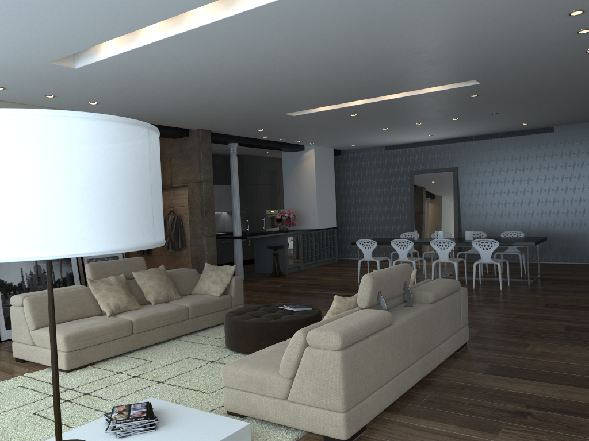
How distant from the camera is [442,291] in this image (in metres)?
4.52

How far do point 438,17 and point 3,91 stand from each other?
4.93 meters

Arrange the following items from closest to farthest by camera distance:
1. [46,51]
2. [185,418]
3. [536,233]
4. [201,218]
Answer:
[185,418] < [46,51] < [201,218] < [536,233]

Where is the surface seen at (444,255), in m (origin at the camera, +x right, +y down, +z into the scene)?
(2.56, 0.59, 8.67)

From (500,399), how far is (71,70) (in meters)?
5.03

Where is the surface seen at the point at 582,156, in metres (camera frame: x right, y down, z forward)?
(6.11, -1.36, 10.82)

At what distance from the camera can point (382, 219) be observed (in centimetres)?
1351

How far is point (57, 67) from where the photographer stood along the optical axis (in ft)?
16.9

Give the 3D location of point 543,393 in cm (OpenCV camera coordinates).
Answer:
(184, 129, 378)

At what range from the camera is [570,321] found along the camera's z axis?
5907mm

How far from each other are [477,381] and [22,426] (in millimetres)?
3418

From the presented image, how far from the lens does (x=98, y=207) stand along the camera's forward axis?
132cm

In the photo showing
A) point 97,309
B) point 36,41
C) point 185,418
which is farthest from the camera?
point 97,309

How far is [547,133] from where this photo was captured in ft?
36.7

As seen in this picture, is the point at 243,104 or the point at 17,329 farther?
the point at 243,104

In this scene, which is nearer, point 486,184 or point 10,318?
point 10,318

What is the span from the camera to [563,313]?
20.8ft

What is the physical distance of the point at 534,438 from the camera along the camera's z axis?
10.1 ft

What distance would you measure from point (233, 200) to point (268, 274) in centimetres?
194

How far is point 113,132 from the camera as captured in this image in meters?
1.36

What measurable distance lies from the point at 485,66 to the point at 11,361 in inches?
241

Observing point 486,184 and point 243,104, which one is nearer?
point 243,104

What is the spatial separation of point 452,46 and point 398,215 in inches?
331
